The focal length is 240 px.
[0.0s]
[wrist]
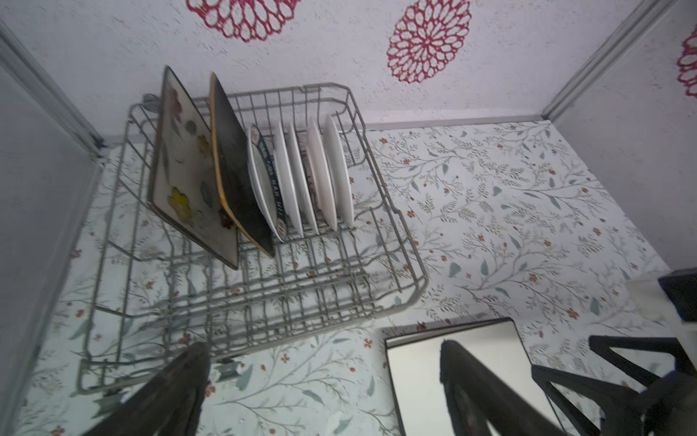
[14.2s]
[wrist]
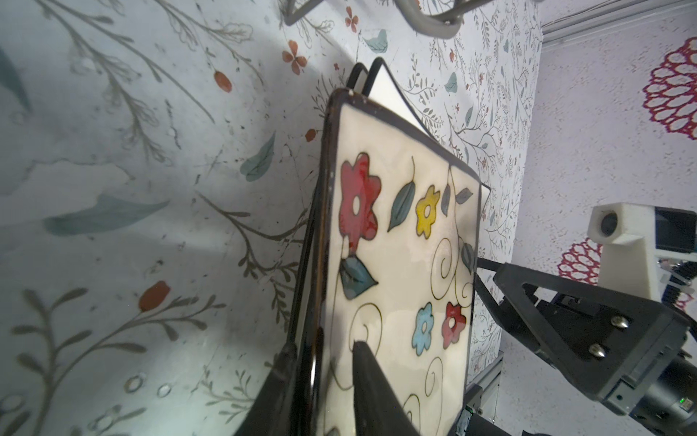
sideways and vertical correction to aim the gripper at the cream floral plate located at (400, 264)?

Right by 4.2 centimetres, up by 0.2 centimetres

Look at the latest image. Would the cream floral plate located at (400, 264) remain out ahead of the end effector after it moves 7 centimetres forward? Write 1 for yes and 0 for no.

0

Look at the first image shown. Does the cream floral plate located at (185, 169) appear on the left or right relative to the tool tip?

Left

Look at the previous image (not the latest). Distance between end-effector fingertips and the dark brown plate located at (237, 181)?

27.0 centimetres

